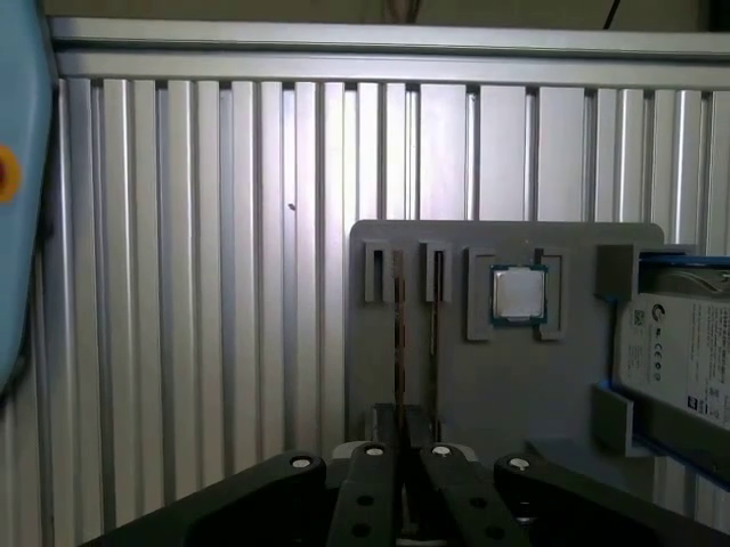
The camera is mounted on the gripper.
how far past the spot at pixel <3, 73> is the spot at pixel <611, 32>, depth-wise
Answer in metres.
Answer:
0.040 m farther.
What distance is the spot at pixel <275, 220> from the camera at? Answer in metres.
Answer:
Approximately 0.289 m.
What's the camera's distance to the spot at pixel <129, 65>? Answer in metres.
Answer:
Around 0.282 m.
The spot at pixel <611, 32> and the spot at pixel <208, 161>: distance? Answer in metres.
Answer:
Best guess: 0.274 m.
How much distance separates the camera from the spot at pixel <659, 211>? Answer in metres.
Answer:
Roughly 0.297 m from the viewpoint.
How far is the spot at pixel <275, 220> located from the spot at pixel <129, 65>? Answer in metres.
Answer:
~0.134 m
